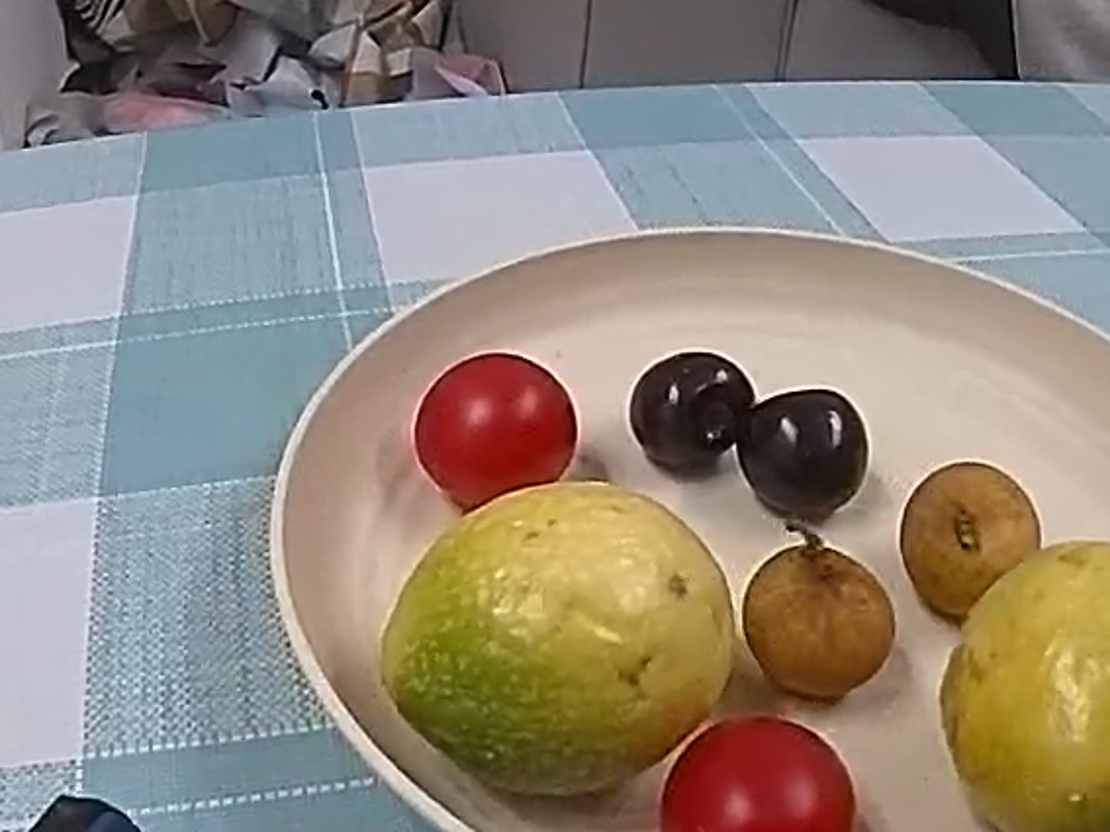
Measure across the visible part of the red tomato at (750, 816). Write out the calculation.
Actual span ≈ 2.7 cm
Opposite edges: (660, 816), (854, 816)
Span in the image = 854 − 660 = 194 px
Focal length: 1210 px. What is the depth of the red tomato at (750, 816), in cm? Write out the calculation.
Depth = focal length × actual span / span in the image = 1210 × 2.7 / 194 = 16.8 cm
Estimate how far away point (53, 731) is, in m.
0.193
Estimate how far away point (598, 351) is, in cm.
27.9
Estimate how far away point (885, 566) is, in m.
0.237
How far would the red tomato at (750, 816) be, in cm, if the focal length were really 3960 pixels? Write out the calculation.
Depth = focal length × actual span / span in the image = 3960 × 2.7 / 194 = 55.1 cm
